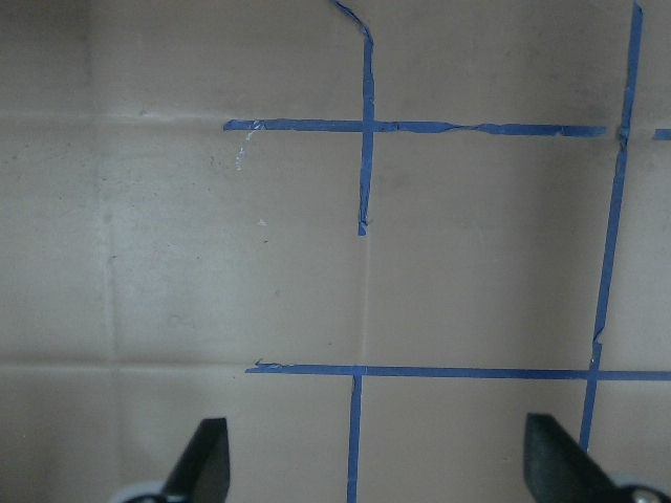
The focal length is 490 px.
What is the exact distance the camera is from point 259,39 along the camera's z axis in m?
0.435

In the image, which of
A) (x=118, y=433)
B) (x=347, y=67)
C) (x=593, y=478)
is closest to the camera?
(x=593, y=478)

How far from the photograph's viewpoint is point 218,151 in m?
0.454

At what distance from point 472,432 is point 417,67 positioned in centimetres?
36.7

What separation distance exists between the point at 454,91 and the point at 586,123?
0.414ft

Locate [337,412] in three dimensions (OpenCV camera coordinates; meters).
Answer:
(-0.001, 0.166, 0.503)

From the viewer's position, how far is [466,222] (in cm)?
46.6

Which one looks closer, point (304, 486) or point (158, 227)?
point (158, 227)

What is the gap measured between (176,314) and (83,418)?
0.154 metres

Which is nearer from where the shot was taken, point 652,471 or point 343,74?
point 343,74

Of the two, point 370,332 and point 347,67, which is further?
point 370,332

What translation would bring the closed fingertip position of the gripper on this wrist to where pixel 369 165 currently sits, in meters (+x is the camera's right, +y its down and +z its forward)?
(0.018, -0.139, 0.296)

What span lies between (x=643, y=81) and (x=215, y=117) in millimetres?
392

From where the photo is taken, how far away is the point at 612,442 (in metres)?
0.511

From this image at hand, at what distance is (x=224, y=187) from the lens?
46.0cm

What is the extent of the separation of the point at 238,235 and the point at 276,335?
107mm

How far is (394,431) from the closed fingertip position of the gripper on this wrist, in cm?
37.4

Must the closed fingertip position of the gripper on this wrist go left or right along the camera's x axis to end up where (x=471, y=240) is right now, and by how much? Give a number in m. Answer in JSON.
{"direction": "right", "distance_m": 0.117}

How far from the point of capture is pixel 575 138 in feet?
1.481

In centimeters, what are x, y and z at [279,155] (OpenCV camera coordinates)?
(-5.4, -8.9, 45.4)

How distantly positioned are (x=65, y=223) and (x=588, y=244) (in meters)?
0.503

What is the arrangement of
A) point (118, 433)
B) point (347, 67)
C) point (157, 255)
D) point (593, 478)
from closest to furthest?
point (593, 478) < point (347, 67) < point (157, 255) < point (118, 433)

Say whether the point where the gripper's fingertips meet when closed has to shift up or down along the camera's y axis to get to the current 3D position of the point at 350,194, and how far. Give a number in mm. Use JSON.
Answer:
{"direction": "up", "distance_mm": 112}

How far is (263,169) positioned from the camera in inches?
17.98

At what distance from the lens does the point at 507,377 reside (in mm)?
497

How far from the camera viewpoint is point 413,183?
460 millimetres

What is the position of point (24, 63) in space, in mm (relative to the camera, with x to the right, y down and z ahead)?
(-284, -171, 439)
